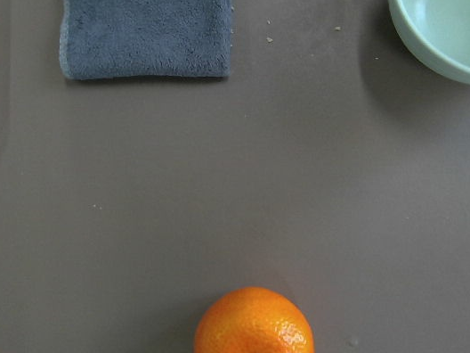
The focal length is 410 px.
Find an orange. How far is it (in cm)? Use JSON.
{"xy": [253, 336], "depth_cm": 22.9}
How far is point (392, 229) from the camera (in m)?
0.283
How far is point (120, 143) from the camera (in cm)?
30.2
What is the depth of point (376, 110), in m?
0.293
